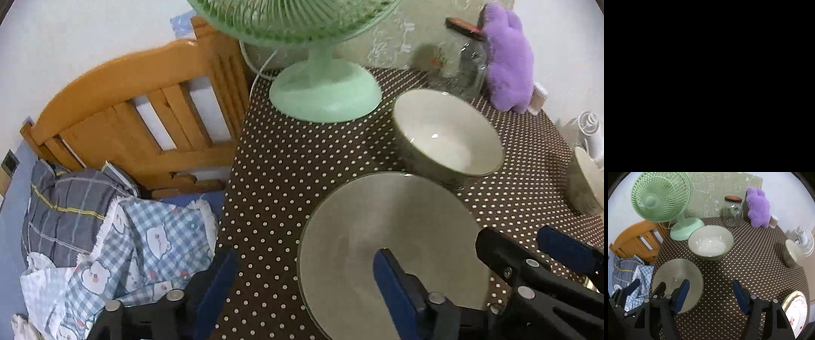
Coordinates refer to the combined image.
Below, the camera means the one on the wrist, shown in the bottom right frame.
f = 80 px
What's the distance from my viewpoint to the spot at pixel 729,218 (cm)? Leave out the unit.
29.1
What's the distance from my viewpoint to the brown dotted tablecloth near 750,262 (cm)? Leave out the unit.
23.9
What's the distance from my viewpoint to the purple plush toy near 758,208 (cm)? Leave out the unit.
26.2
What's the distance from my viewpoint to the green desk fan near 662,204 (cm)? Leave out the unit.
14.2
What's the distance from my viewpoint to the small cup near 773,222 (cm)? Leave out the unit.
31.0
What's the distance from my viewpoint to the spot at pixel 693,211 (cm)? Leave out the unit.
36.8
